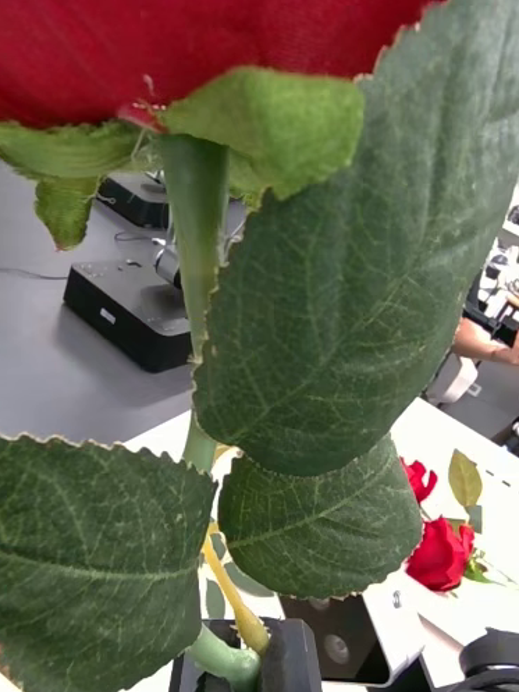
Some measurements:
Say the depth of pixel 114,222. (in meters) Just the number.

3.410

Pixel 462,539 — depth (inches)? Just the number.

23.5

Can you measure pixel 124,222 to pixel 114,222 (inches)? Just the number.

3.3

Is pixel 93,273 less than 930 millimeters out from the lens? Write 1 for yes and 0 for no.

0

